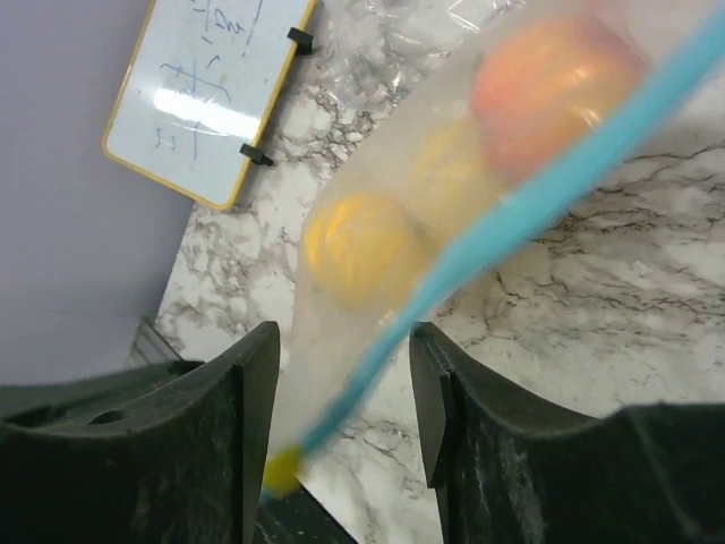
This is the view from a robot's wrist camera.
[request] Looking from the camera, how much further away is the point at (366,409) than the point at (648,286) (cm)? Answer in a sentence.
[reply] That's about 12.3 centimeters.
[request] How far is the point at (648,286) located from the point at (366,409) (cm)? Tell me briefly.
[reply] About 23.4 centimeters, straight-line.
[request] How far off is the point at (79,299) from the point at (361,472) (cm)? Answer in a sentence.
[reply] It comes to 52.1 centimeters.
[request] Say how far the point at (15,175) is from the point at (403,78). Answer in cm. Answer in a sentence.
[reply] I'd say 50.4 centimeters.
